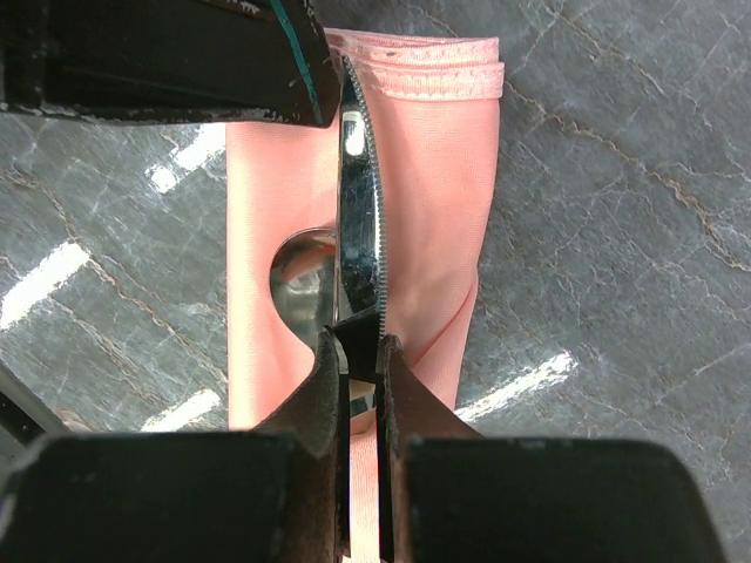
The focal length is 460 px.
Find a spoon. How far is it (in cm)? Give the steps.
Location: (297, 277)
Endpoints: (300, 339), (303, 231)
Size in pixels = √((303 - 300)² + (339 - 231)²) = 108 px
Real size ≈ 3.4 cm
Depth = focal length × real size / size in pixels = 460 × 3.4 / 108 = 14.5 cm
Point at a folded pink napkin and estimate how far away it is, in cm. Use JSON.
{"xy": [438, 198], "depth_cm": 13.9}
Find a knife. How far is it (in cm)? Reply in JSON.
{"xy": [356, 198], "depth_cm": 12.0}
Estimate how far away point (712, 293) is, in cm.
15.5
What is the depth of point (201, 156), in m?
0.152
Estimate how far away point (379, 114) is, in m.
0.132
